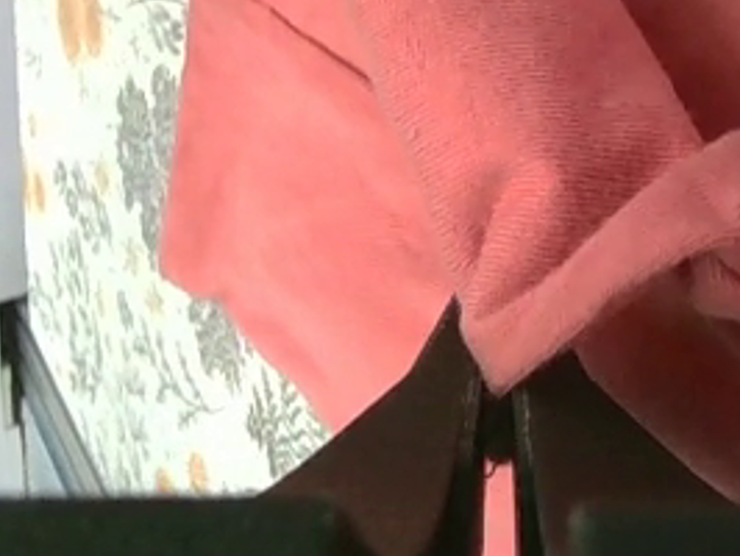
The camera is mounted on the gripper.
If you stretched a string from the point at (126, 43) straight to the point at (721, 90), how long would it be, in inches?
approx 12.6 inches
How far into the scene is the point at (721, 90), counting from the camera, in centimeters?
Estimated at 13.3 centimeters.
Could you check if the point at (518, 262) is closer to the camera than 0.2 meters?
Yes.
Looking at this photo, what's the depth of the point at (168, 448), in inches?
17.7 inches from the camera.
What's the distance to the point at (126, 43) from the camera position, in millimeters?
Estimated at 416 millimeters.
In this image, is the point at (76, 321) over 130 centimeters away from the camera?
No.
